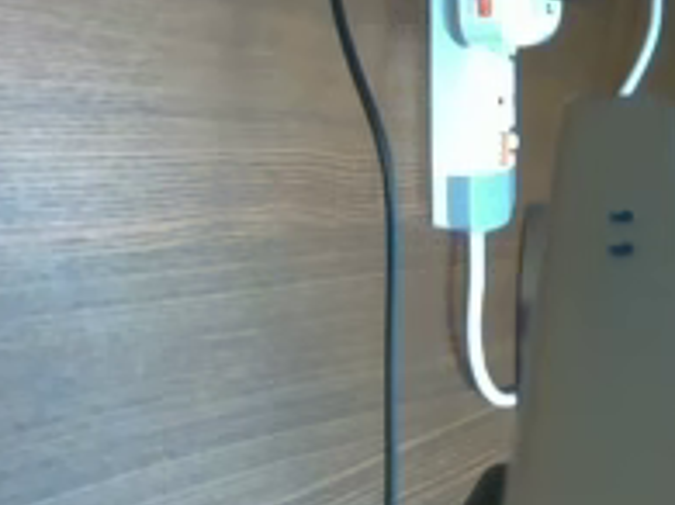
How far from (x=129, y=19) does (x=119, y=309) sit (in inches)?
4.21

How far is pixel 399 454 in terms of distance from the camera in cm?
60.1

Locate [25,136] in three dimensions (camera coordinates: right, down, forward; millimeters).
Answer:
(-101, -40, 408)

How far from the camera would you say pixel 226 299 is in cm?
49.1

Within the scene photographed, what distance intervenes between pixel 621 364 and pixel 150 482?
394 millimetres

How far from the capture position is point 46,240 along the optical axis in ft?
1.372

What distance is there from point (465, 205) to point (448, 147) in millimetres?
33

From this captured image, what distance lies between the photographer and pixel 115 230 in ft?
1.451

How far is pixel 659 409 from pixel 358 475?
0.497 metres

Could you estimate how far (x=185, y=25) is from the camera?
1.505 ft

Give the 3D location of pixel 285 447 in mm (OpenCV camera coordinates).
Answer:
(-20, 85, 527)

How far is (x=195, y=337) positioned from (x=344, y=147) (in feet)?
0.395

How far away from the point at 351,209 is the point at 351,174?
1.7cm

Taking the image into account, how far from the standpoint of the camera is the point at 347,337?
0.558 metres

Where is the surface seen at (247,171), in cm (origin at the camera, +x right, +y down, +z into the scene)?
(-3.6, -3.5, 49.4)

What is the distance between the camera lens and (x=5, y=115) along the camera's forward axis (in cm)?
40.1

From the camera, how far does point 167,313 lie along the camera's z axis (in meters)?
0.466

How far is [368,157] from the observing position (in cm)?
56.1
